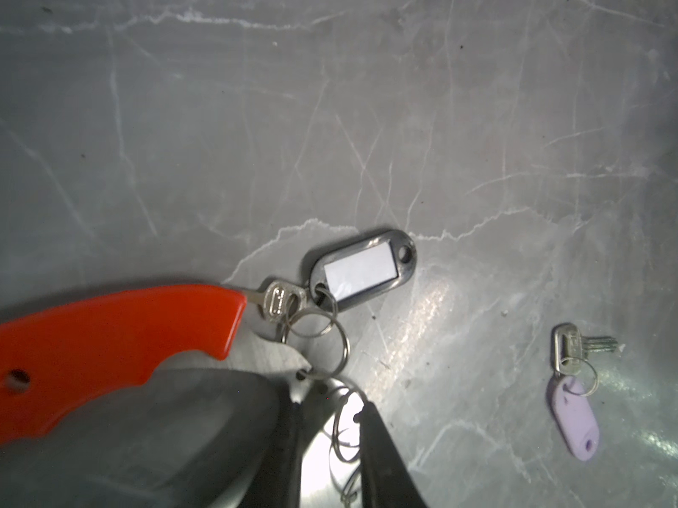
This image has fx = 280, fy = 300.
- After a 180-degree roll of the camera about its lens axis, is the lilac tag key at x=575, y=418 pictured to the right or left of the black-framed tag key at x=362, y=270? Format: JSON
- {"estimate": "left"}
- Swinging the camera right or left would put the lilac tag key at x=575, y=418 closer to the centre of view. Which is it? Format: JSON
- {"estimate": "right"}
